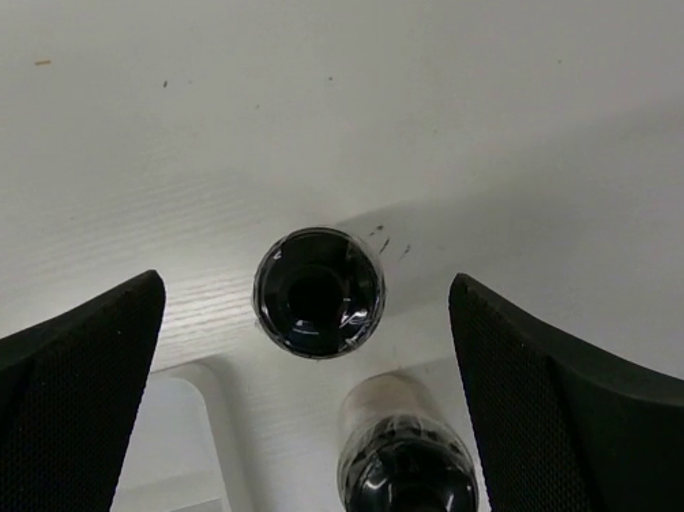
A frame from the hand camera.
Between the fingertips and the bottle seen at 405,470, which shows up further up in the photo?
the fingertips
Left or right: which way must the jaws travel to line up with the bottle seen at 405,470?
right
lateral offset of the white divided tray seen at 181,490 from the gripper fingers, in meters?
left by 0.084
